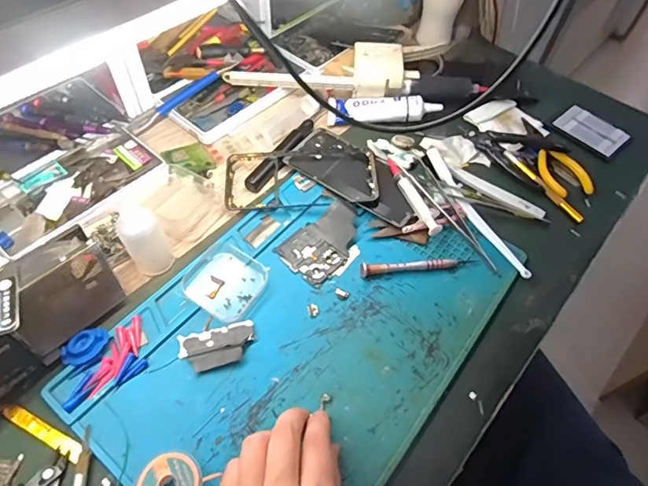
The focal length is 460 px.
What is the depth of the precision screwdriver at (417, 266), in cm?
44.2
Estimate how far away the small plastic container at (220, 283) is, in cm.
42.0
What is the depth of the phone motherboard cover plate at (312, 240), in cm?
45.0
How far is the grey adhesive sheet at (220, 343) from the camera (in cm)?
38.6
